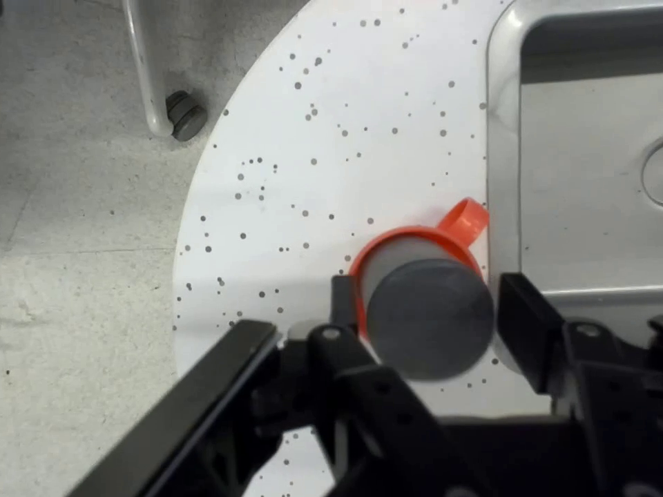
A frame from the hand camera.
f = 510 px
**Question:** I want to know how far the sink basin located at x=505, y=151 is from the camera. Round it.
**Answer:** approx. 23 centimeters

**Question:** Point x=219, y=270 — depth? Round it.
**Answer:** approx. 26 centimeters

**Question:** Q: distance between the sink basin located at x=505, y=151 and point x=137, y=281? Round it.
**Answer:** approx. 75 centimeters

